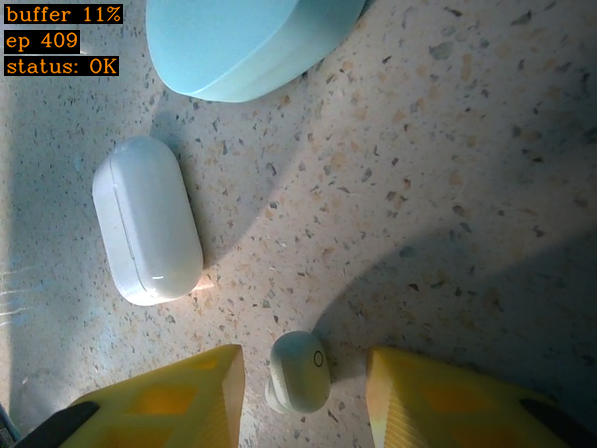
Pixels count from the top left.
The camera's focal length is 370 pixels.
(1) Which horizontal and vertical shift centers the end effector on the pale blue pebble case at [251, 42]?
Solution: Left by 1.1 centimetres; up by 7.3 centimetres.
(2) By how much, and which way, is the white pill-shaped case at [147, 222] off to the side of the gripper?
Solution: Left by 5.1 centimetres.
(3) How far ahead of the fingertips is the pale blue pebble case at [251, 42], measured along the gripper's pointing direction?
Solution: 1.6 centimetres.
